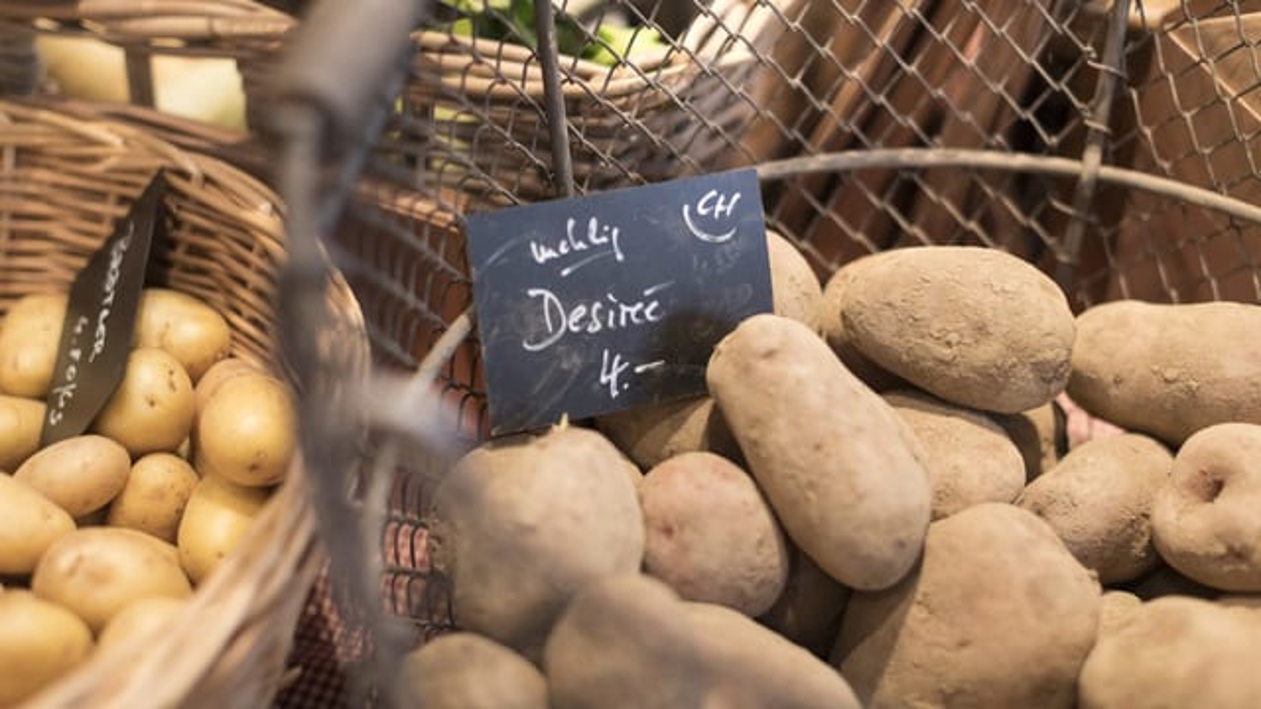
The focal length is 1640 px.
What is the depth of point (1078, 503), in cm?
67.0
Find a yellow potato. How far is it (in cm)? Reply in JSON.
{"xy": [107, 572], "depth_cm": 61.6}
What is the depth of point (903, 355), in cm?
68.2
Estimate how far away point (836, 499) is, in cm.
60.3
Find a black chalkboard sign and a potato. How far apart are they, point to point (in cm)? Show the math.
Black chalkboard sign: at (613, 296), depth ≈ 66.6 cm
Potato: at (822, 451), depth ≈ 60.9 cm
Offset across the image ≈ 9.9 cm
Depth offset = 66.6 - 60.9 = 5.7 cm
Total distance = sqrt(offset across the image^2 + depth offset^2) = sqrt(9.9^2 + 5.7^2) = 11.4 cm
